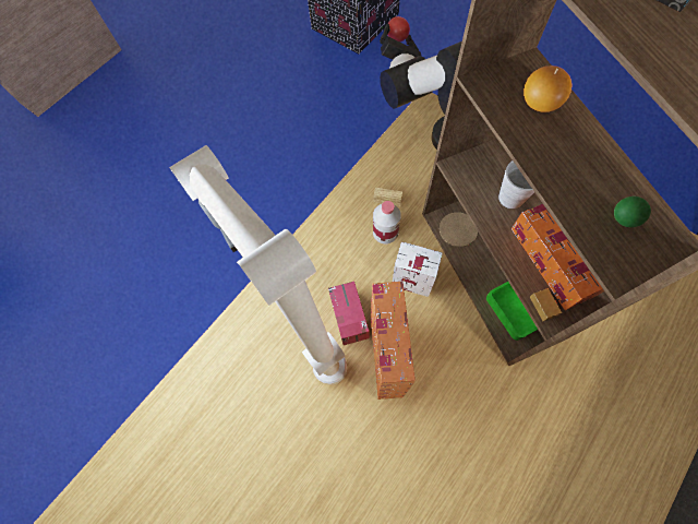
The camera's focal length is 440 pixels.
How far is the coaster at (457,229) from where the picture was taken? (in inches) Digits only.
45.5
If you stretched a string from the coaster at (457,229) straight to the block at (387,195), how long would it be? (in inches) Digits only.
8.1
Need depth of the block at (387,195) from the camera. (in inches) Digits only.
46.4
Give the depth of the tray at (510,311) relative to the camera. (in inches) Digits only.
42.0
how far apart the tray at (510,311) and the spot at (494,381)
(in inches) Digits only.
6.8
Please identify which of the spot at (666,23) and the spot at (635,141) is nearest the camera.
spot at (666,23)
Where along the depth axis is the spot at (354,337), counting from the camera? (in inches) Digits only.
40.2
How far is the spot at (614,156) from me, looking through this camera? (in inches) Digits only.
26.2
